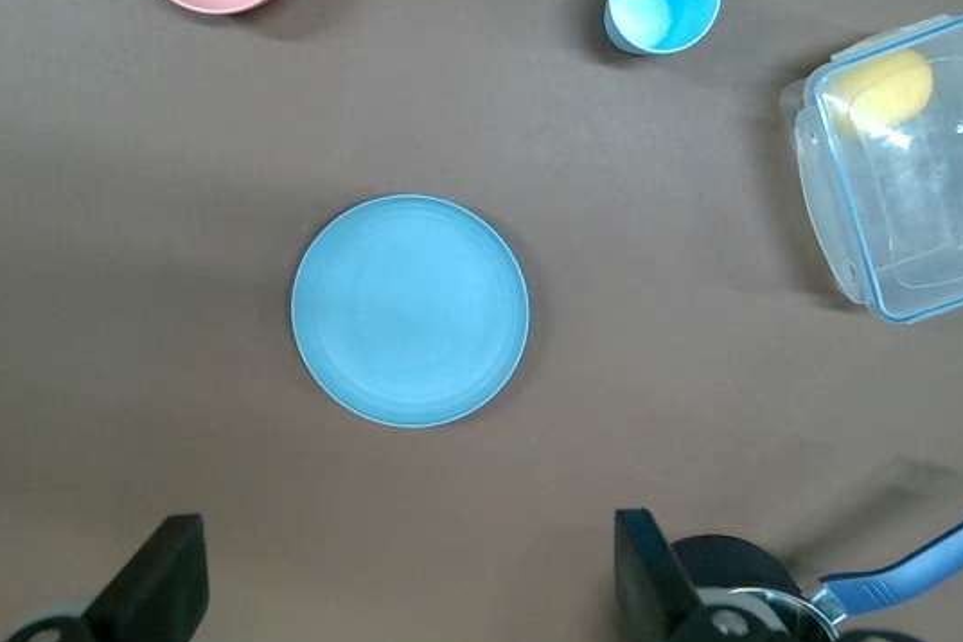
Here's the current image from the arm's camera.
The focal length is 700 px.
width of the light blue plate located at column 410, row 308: 20.3 cm
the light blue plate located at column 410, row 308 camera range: 60.6 cm
